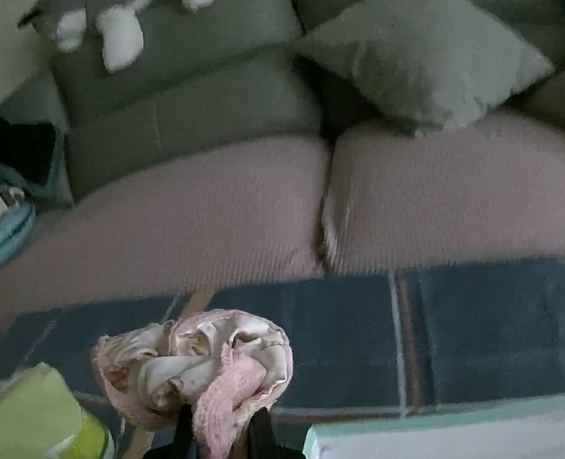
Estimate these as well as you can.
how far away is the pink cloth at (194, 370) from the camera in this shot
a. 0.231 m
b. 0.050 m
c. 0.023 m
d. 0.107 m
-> d.
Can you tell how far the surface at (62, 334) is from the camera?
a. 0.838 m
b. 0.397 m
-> b.
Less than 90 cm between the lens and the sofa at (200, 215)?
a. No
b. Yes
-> b.
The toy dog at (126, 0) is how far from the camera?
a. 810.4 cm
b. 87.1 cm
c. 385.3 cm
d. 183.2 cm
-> b.
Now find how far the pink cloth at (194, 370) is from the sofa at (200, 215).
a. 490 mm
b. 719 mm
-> a.
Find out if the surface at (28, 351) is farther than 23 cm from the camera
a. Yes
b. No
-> a.
